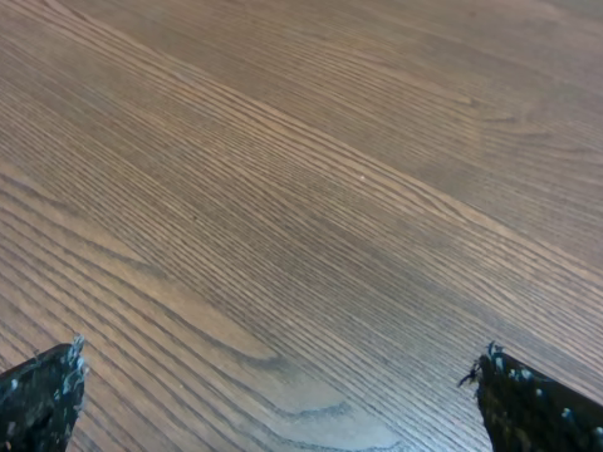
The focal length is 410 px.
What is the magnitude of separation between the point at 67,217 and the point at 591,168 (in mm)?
379

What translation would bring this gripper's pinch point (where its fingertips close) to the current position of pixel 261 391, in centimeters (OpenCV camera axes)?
(-1.5, 4.7, 10.3)

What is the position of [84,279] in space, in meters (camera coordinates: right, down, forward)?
(-0.121, 0.030, 0.223)

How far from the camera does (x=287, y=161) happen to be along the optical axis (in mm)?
294

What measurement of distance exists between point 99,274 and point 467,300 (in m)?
0.21

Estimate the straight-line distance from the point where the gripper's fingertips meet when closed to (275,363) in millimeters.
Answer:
118

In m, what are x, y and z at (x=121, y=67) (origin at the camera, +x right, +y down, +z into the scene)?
(-0.154, -0.136, 0.342)

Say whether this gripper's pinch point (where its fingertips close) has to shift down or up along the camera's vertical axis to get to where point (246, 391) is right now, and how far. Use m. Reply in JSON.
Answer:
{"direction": "down", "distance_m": 0.047}

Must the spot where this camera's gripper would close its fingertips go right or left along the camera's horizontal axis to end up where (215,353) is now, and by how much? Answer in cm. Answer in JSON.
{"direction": "left", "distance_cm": 4.0}

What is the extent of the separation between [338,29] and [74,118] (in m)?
0.27

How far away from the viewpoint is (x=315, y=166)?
0.964 feet

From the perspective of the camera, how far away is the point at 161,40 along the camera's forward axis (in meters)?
0.37

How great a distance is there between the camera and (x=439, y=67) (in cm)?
39.0

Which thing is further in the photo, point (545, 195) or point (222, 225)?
point (545, 195)

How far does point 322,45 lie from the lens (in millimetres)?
392

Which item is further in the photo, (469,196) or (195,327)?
(469,196)

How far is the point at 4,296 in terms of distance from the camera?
0.696ft

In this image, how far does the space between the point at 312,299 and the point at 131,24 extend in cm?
32.6

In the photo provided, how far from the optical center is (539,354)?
0.23 metres

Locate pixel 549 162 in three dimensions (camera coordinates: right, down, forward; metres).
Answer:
(0.192, -0.049, 0.322)

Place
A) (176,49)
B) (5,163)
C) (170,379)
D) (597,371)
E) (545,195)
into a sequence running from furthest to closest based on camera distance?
(176,49) → (545,195) → (5,163) → (597,371) → (170,379)

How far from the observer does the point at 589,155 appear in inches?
13.09

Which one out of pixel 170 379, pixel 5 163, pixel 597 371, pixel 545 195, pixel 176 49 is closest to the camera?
pixel 170 379

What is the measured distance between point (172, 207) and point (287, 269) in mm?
85

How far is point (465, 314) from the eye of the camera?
0.23m

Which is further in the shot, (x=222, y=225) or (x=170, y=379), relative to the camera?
(x=222, y=225)

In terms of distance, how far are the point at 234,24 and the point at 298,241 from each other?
26.4cm
